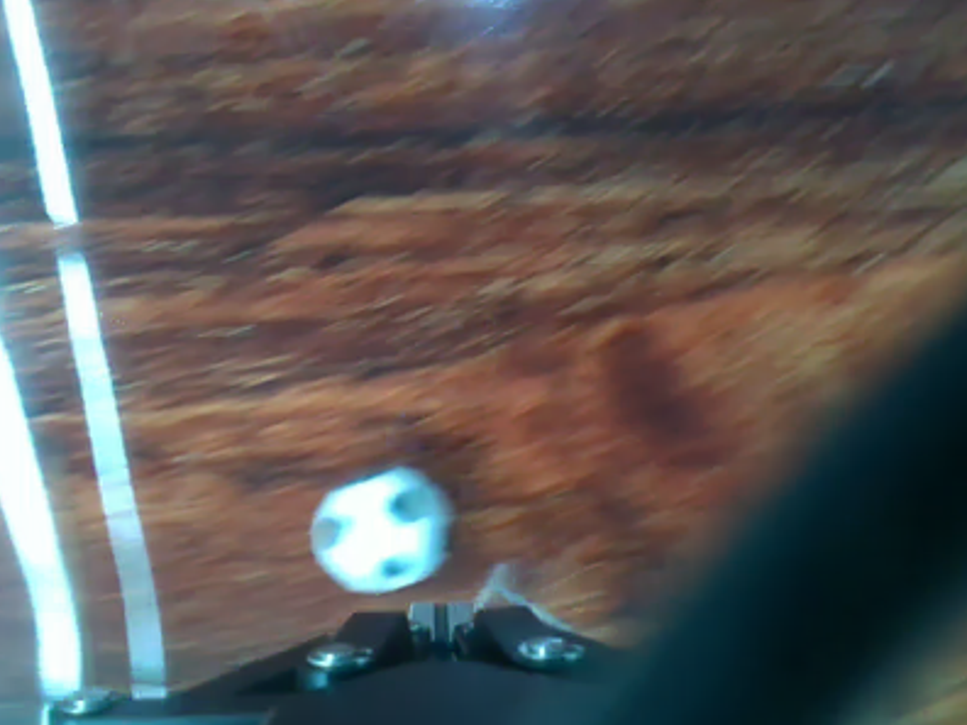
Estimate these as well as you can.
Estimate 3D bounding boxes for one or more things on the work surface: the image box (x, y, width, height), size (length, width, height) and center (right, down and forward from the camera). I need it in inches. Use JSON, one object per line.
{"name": "white soccer ball", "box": [310, 466, 142, 127], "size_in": [1.7, 1.3, 1.4], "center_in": [-1.2, 2.0, 13.3]}

